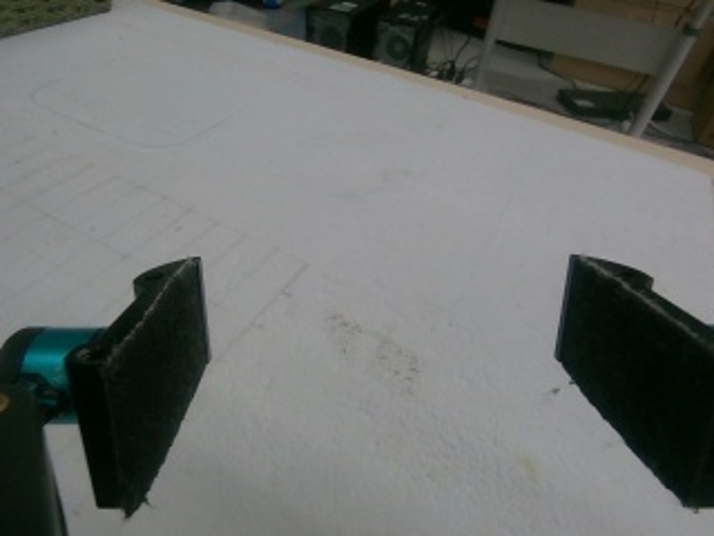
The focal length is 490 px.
depth at the point at (362, 416) - 188 millimetres
the point at (277, 349) observed depth - 205 millimetres
the point at (108, 264) observed depth - 229 millimetres
